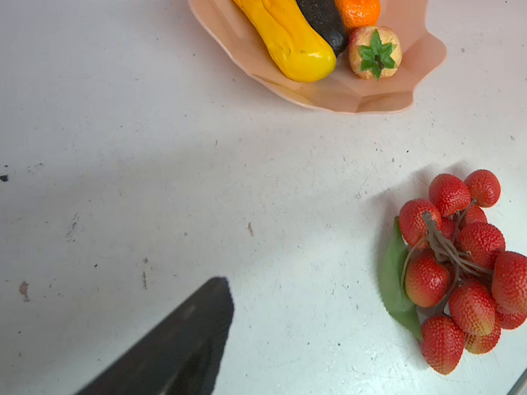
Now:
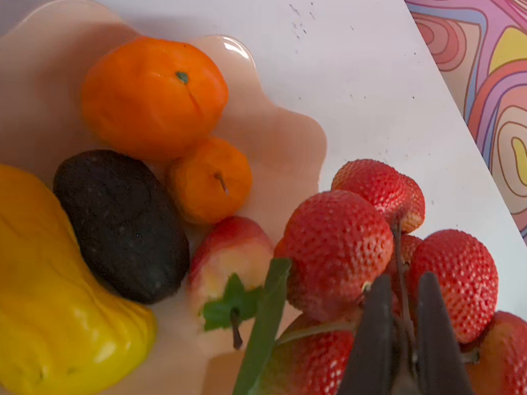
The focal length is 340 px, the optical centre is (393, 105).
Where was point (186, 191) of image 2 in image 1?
[344, 3]
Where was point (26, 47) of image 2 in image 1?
out of view
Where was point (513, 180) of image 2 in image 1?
out of view
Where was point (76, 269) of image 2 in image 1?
[299, 10]
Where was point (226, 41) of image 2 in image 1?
out of view
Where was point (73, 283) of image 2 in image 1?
[299, 14]
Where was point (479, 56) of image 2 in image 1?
out of view
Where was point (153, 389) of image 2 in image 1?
[336, 95]
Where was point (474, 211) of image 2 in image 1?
out of view
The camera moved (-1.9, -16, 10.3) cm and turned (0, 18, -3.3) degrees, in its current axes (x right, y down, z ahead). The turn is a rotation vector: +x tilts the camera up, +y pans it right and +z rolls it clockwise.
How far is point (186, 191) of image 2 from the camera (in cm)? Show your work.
Same point in image 1: (344, 3)
Lens distortion: small, but non-square pixels can throw off triangulation
Depth by eye: about 22.4 cm
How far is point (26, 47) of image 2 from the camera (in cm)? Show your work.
Same point in image 1: out of view, so can't triangulate
Depth by eye: about 18.6 cm
